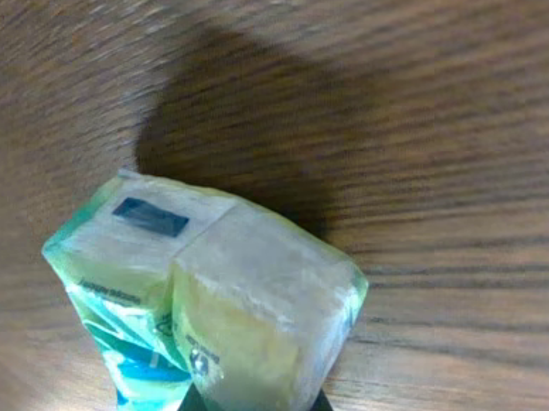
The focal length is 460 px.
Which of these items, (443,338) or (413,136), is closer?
(413,136)

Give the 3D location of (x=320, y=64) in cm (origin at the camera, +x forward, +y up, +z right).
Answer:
(6.3, 1.9, 0.6)

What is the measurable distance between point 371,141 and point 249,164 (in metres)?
0.021

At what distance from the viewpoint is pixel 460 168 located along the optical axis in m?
0.065

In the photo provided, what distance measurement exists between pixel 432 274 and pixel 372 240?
0.45 inches

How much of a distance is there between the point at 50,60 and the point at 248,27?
0.130ft

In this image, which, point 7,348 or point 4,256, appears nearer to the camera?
point 4,256

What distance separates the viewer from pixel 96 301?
0.068 m

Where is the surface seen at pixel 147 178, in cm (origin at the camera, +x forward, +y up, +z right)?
(8.1, 0.5, -2.3)

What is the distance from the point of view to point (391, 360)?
0.317 ft

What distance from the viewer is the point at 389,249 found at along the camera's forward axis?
7.9 cm

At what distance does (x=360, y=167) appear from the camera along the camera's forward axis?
0.071 m

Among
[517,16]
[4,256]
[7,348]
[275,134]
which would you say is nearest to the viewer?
[517,16]

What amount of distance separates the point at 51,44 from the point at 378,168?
0.193 feet

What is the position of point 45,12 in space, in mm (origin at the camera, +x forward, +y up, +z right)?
(74, 32, -37)

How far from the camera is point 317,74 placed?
0.064 m

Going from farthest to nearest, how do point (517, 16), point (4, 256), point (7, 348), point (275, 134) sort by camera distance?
1. point (7, 348)
2. point (4, 256)
3. point (275, 134)
4. point (517, 16)

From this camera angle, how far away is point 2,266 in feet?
0.453

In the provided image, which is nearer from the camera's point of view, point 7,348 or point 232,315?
point 232,315

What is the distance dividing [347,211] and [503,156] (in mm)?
24

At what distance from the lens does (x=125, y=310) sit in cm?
6.6

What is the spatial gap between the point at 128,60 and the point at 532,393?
94 mm

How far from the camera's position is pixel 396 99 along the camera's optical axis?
6.2 cm
